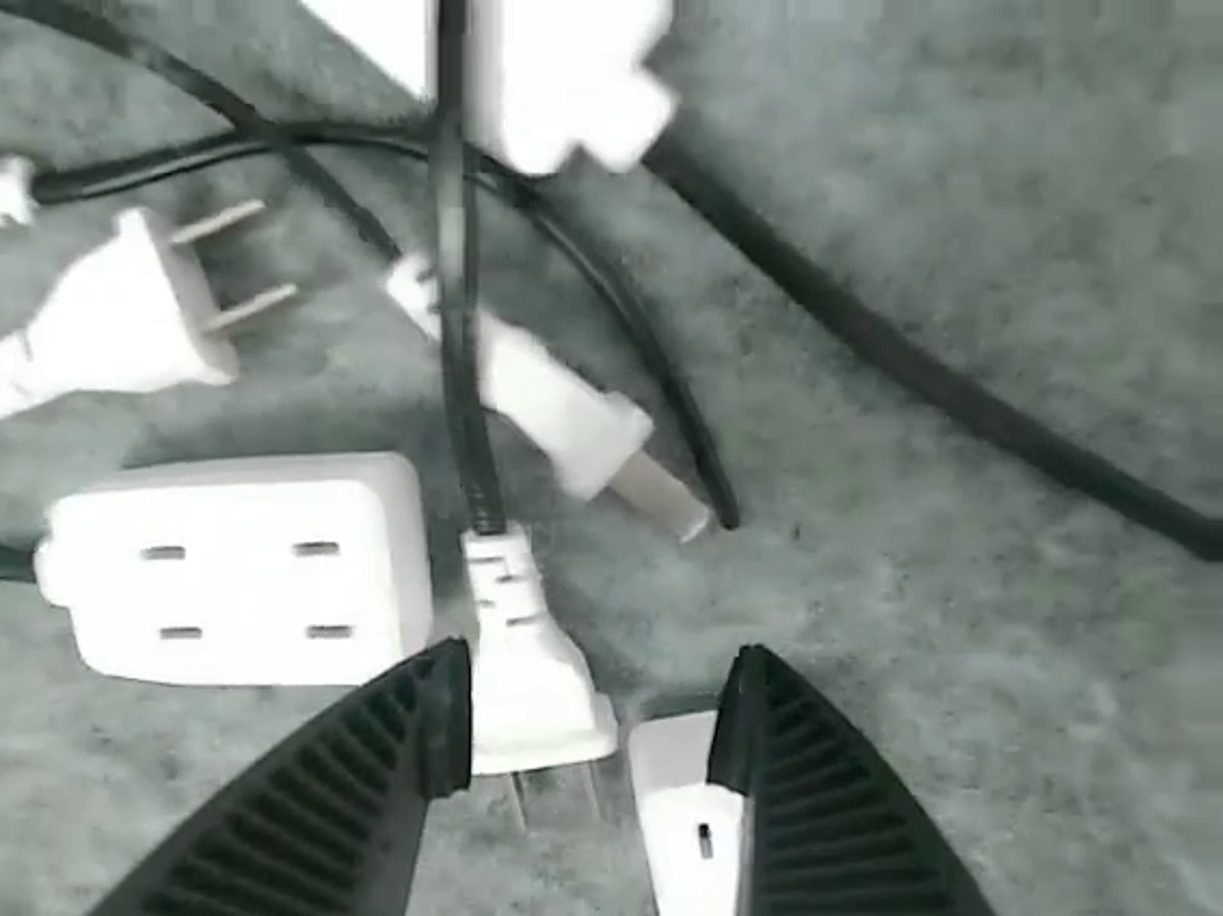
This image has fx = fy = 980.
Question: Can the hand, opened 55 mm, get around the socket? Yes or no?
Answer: yes

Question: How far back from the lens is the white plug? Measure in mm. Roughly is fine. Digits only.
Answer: 157

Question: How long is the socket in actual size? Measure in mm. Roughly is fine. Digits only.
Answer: 57

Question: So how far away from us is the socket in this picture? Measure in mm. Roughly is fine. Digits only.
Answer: 142

